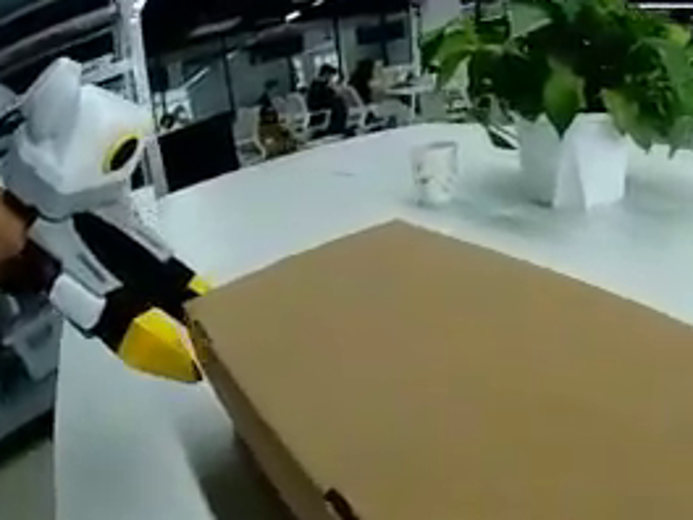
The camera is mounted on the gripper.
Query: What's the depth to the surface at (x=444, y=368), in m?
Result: ~0.192 m
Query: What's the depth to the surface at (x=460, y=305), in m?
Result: ~0.233 m
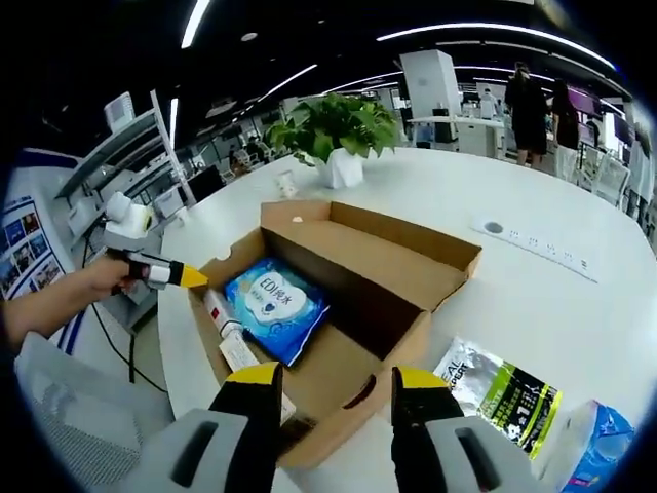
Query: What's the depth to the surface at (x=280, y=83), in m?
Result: ~4.357 m
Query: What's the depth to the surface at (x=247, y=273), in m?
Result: ~0.337 m
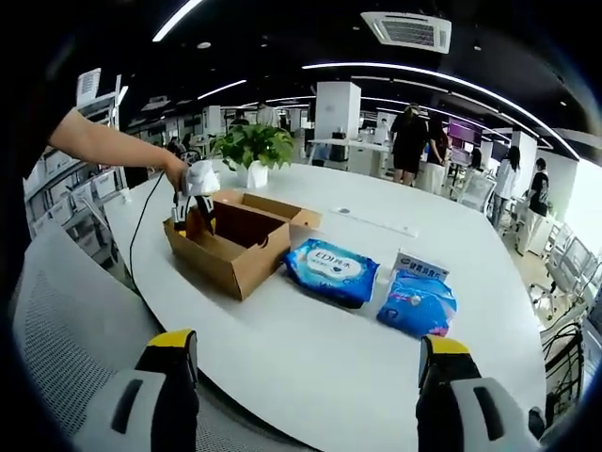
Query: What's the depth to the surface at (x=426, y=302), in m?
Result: ~0.265 m
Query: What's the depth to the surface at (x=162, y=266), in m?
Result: ~0.392 m
